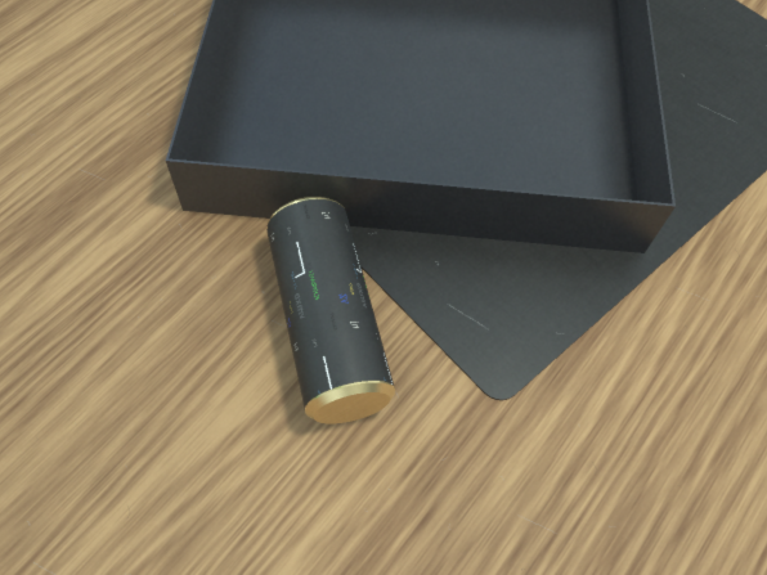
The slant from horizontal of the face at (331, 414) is 90°.
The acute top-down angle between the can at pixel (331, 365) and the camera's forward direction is 18°.
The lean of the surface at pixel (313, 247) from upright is 86°.
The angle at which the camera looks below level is 62°.
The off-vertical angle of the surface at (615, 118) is 90°.
